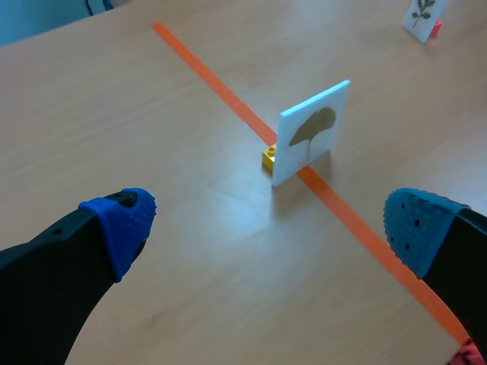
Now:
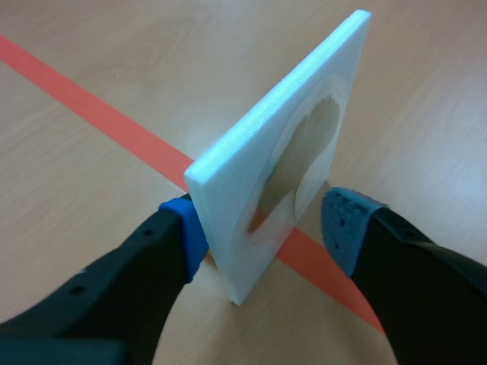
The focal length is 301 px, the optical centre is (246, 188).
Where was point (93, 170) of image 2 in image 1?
[219, 118]
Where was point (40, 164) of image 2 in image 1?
[194, 110]
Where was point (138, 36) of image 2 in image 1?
[251, 56]
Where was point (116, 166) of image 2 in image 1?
[230, 119]
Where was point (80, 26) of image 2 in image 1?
[220, 43]
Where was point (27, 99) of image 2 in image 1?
[189, 77]
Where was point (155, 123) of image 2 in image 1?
[252, 104]
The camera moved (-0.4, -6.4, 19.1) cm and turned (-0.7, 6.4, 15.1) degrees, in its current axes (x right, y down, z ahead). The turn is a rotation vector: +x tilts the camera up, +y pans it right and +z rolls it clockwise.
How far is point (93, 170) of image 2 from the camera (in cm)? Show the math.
Same point in image 1: (219, 118)
Lens distortion: small
Without the rotation = (219, 118) rotated by (0.7, -6.4, -15.1) degrees = (167, 127)
Disparity in x = 167 - 93 = 74 px
Pixels from centre = 167 - 246 = -79 px
Depth = (focal length * move right - pixels from centre * move ahead) / disparity = (301 * (-0.4) - (-79) * 19.1) / 74 = (-120.4 - (-1508.9)) / 74 = 1388.5 / 74 = 18.8 cm
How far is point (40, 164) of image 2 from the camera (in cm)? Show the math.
Same point in image 1: (194, 110)
Lens distortion: small
Without the rotation = (194, 110) rotated by (0.7, -6.4, -15.1) degrees = (139, 125)
Disparity in x = 139 - 40 = 99 px
Pixels from centre = 139 - 246 = -107 px
Depth = (focal length * move right - pixels from centre * move ahead) / disparity = (301 * (-0.4) - (-107) * 19.1) / 99 = (-120.4 - (-2043.7)) / 99 = 1923.3 / 99 = 19.4 cm
